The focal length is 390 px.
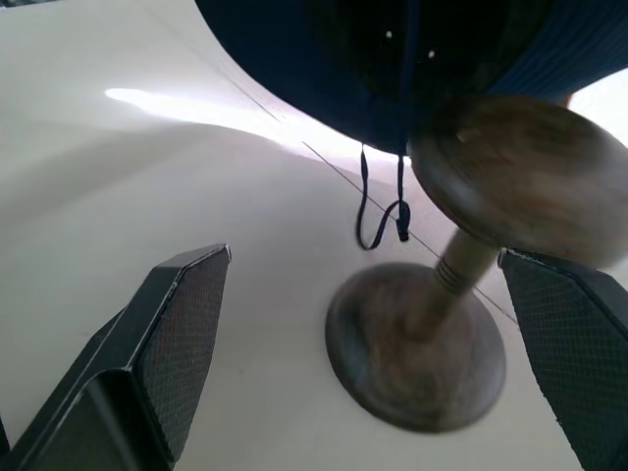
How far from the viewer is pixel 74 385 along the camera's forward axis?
0.182 ft

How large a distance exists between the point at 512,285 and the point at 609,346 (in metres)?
0.03

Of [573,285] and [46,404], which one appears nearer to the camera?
[46,404]

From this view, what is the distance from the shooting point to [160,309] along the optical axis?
0.07 m

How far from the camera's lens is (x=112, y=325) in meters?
0.07

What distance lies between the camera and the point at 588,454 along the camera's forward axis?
69 mm

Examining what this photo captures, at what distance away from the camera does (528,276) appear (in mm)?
91

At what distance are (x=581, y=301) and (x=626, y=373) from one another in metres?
0.01

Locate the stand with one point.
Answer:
[461, 266]

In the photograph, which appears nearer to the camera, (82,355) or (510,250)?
(82,355)

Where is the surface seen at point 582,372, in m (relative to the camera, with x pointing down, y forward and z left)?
(0.026, 0.071, -0.051)

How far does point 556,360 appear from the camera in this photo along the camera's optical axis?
0.258ft

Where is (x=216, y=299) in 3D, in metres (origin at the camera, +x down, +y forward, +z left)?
(0.015, 0.092, 0.022)

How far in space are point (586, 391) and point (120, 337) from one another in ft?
0.27

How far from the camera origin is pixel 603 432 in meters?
0.07

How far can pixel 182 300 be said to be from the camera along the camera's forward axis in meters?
0.07
